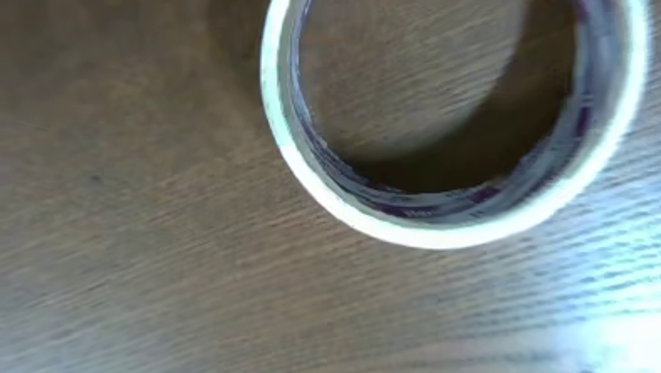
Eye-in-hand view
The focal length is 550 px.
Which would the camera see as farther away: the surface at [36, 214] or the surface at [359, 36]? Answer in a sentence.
Given the surface at [36, 214] and the surface at [359, 36], the farther one from the lens is the surface at [36, 214].
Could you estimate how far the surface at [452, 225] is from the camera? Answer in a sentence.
The camera sees the surface at [452, 225] at a depth of 5.6 inches.
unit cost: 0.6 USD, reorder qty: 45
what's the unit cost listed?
0.6 USD
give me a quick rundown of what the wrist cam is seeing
A roll of tape with a pale rim lies on a brown surface, cut off by the top of the frame. Bright glare covers the lower right corner, and the image is a bit blurry.
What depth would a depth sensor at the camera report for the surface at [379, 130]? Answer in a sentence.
From where the picture was taken, the surface at [379, 130] is about 6.3 inches away.
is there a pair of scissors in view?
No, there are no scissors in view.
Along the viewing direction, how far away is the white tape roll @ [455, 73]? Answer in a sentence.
The depth of the white tape roll @ [455, 73] is 6.1 inches.
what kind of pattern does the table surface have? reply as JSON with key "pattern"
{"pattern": "wood grain"}
